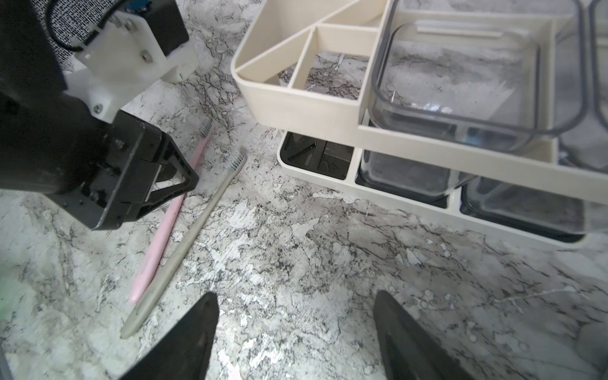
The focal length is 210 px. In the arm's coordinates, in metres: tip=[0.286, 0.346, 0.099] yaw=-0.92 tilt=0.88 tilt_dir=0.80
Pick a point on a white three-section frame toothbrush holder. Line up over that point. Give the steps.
White three-section frame toothbrush holder: pixel (296, 108)
Spot straight below the gripper: (316, 295)
Offset right in the picture ≈ 0.003 m
Offset up in the picture ≈ 0.086 m
Picture right, in the arm's axes = (cos(yaw), sin(yaw)) = (cos(-0.92), sin(-0.92)) = (0.606, -0.796)
Picture up, in the arm's axes = (-sin(yaw), cos(yaw)) = (0.796, 0.606)
Move = offset right × picture right + offset up × picture up = 0.003 × (0.606, -0.796) + 0.086 × (0.796, 0.606) = (0.070, 0.050) m
Goal = tip + move = (0.286, 0.346) + (0.070, 0.050) = (0.356, 0.396) m
Distance to move = √(0.070² + 0.050²) = 0.086 m
Already lined up (within 0.02 m)? 0.086 ≥ 0.02, so no
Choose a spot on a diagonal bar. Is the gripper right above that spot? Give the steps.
Diagonal bar: pixel (298, 34)
Spot straight below the gripper: (316, 295)
Offset right in the picture ≈ 0.006 m, ignoring height (the point only appears left of the landing spot because of the viewpoint)
Offset up in the picture ≈ 0.122 m
Picture right, in the arm's axes = (cos(yaw), sin(yaw)) = (cos(-0.92), sin(-0.92)) = (0.606, -0.796)
Picture up, in the arm's axes = (-sin(yaw), cos(yaw)) = (0.796, 0.606)
Move = offset right × picture right + offset up × picture up = 0.006 × (0.606, -0.796) + 0.122 × (0.796, 0.606) = (0.101, 0.069) m
Goal = tip + move = (0.286, 0.346) + (0.101, 0.069) = (0.387, 0.415) m
Distance to move = √(0.101² + 0.069²) = 0.122 m
Lined up (within 0.02 m)? 0.122 ≥ 0.02, so no
